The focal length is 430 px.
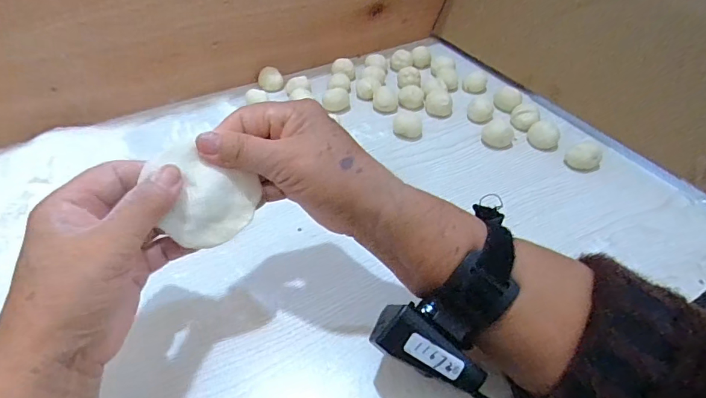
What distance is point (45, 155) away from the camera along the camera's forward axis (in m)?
0.43

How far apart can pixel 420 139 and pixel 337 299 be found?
0.22 metres

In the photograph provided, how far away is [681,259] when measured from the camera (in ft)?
1.23

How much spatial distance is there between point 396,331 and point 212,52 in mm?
396

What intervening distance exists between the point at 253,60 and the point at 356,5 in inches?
5.86

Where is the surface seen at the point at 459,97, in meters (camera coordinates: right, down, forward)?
(0.134, -0.127, 0.534)

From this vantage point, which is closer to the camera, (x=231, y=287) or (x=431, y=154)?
(x=231, y=287)

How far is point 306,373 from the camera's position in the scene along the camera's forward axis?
30.6cm

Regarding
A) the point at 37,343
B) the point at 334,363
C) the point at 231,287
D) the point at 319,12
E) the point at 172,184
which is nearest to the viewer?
the point at 37,343

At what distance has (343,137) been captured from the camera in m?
0.27

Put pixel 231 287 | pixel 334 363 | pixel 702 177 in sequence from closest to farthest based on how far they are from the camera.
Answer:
pixel 334 363 → pixel 231 287 → pixel 702 177

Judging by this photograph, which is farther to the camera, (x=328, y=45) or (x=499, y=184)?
(x=328, y=45)

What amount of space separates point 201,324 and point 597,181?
15.68 inches

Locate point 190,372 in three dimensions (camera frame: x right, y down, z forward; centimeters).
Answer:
(-11.6, 12.4, 30.4)

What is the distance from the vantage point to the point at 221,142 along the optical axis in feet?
0.86

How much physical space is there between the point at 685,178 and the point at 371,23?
1.319 feet

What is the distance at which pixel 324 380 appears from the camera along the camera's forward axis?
0.30m

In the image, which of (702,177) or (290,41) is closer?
(702,177)

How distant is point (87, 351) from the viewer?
0.705 ft

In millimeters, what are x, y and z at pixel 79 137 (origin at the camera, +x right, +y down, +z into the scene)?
(-291, -66, 455)

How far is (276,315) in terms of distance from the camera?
13.14 inches

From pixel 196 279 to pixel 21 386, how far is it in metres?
0.16

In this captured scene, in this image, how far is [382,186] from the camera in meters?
0.26
